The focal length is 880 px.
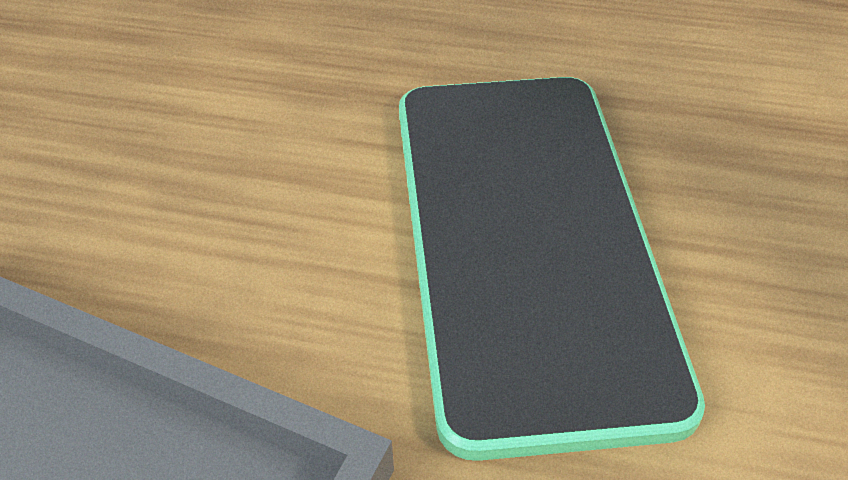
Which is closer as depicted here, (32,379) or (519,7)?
(32,379)

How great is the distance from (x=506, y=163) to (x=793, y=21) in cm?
14.8

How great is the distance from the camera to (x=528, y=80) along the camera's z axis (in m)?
0.31

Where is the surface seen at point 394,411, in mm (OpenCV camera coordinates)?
(-8, 45, 231)

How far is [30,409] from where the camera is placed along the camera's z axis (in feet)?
0.75

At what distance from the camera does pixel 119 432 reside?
0.22 meters

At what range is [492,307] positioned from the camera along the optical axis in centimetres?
24.3

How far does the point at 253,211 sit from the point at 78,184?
6.0cm

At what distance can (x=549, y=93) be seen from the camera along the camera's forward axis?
304 millimetres

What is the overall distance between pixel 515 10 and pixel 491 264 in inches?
5.55

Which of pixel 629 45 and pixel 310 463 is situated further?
pixel 629 45

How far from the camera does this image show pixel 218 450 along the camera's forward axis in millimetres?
220

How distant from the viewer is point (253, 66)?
0.33 metres

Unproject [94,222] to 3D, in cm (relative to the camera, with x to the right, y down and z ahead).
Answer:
(-10.4, -0.6, 27.7)

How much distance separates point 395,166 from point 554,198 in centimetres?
5.6

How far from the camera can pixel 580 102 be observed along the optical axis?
30.1cm

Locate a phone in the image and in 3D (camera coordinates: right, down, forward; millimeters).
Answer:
[537,276], at (32, 10, 250)

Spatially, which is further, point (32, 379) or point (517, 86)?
point (517, 86)
